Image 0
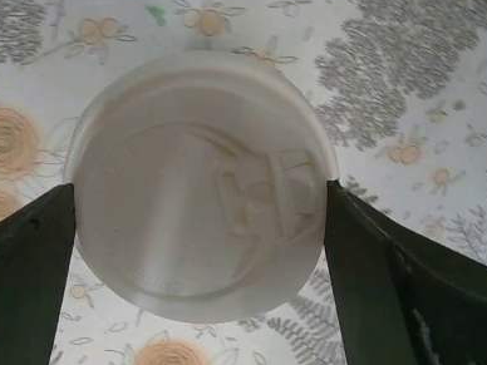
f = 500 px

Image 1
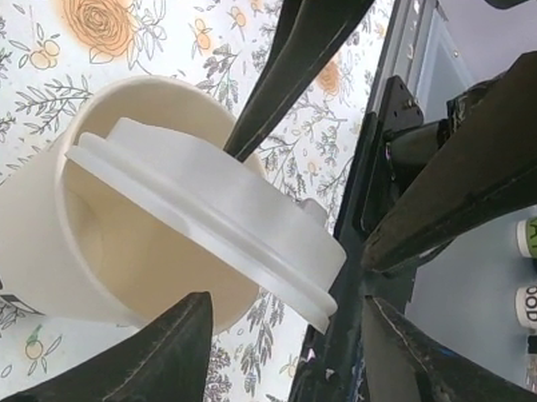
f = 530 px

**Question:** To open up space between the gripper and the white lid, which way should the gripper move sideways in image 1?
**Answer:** Right

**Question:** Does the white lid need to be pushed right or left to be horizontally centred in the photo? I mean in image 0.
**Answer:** Right

